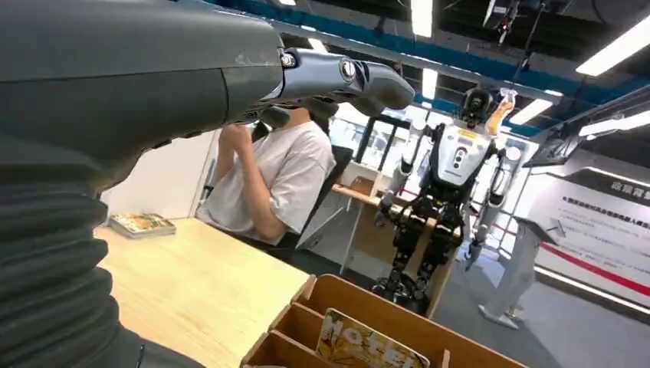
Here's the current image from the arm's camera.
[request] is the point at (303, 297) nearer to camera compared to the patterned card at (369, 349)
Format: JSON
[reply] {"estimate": false}
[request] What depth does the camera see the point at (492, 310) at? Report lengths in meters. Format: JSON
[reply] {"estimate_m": 2.946}
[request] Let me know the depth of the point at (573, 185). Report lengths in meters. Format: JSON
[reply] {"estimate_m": 5.267}
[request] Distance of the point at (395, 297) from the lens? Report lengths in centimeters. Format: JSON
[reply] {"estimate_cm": 220.4}
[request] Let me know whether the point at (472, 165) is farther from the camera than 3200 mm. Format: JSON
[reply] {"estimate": false}
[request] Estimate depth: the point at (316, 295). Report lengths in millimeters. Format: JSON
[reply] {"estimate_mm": 204}
